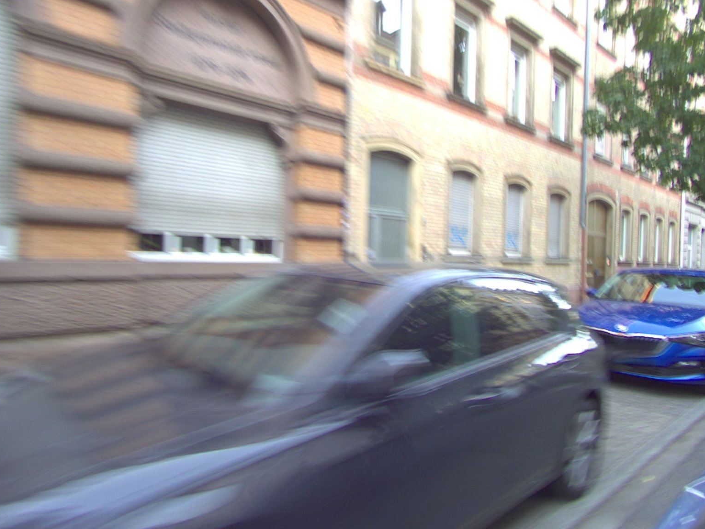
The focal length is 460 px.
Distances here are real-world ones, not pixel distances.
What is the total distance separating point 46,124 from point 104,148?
24.0 inches

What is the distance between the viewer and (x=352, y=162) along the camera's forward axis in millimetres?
8044

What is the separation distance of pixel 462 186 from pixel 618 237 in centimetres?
927

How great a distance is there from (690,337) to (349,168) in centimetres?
531

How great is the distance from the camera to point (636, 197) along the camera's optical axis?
17892 mm

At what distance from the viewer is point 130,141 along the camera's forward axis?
5.49 m

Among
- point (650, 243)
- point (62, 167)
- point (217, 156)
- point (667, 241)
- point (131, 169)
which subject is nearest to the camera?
point (62, 167)

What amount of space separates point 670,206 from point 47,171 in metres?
23.8

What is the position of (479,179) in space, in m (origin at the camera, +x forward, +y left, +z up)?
(10.75, -2.95, 1.90)

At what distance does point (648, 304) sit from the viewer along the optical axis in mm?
6053

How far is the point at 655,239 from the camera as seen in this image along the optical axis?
1954 centimetres

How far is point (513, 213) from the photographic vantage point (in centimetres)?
1216

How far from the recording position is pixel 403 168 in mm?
9258

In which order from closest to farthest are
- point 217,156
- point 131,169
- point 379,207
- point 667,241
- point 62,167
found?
1. point 62,167
2. point 131,169
3. point 217,156
4. point 379,207
5. point 667,241

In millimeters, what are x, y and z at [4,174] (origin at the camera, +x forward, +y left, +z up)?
(4887, 3862, 957)

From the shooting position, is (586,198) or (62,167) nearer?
(62,167)

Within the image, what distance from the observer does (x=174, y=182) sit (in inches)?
250

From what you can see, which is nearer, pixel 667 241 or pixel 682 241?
pixel 667 241

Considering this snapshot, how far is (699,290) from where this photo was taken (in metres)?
7.13

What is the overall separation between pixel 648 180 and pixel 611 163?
403 centimetres

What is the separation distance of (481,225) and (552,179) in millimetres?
3735

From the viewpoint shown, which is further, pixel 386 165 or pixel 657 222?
pixel 657 222

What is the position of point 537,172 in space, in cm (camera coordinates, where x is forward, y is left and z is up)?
(1262, -502, 240)
